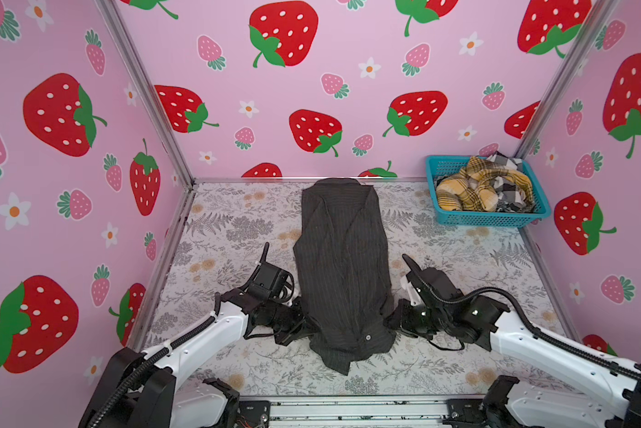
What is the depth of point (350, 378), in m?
0.813
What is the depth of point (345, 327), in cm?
87.2
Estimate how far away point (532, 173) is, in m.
1.116
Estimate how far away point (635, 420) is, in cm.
40.3
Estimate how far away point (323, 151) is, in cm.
117.9
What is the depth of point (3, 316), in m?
0.557
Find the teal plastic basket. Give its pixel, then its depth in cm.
(540, 210), 104.2 cm
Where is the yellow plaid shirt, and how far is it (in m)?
(497, 181), 1.073 m
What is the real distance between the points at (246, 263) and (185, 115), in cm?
51.0
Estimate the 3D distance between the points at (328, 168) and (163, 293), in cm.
67.3
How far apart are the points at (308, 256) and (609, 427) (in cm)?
73.6
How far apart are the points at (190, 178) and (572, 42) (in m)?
1.262
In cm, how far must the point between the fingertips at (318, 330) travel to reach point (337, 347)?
7.6
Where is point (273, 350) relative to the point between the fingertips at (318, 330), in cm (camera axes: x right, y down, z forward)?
-11.8, 6.6, 4.0
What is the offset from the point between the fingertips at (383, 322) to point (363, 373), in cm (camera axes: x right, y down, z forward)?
-4.6, 13.2, 2.2
